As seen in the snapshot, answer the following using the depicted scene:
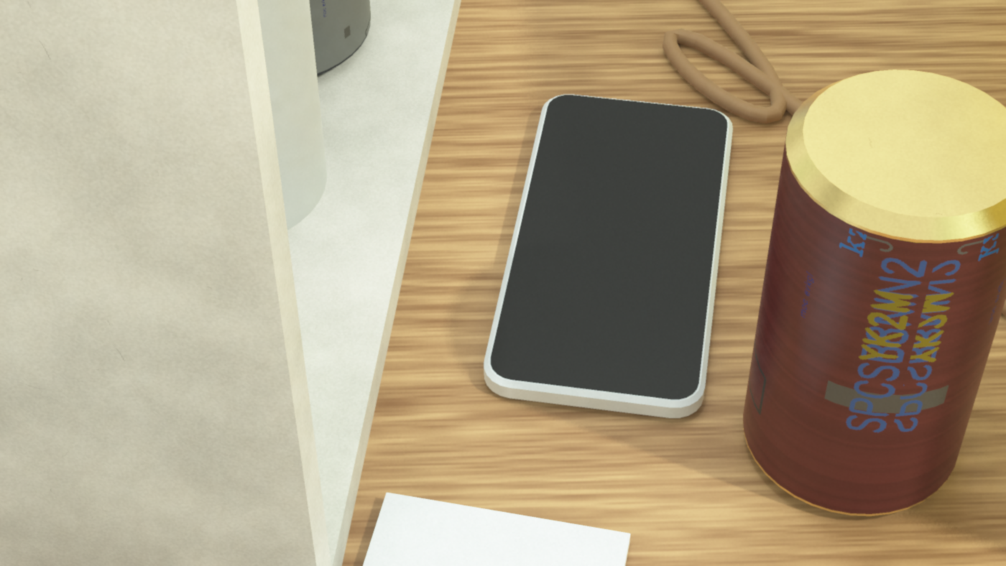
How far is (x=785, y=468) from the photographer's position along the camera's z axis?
0.501 metres

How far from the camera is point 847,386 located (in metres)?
0.463

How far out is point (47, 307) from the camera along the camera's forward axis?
38.6 cm

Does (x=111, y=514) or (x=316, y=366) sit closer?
(x=111, y=514)

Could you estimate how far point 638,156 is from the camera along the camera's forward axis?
60.6 cm

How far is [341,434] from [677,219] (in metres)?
0.147

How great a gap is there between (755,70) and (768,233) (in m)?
0.083

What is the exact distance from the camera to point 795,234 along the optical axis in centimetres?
44.5

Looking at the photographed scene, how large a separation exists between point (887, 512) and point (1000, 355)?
3.23 inches

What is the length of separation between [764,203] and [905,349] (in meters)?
0.160

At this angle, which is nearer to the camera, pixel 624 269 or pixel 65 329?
pixel 65 329

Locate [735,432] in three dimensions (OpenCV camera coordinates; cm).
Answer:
(7.2, 4.6, 52.8)

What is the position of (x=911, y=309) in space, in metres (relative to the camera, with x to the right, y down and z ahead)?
(0.105, 0.007, 0.437)

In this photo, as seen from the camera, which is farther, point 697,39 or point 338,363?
point 697,39

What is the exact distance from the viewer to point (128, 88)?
13.22 inches

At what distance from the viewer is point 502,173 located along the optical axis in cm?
61.2

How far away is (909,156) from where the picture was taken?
43.4cm
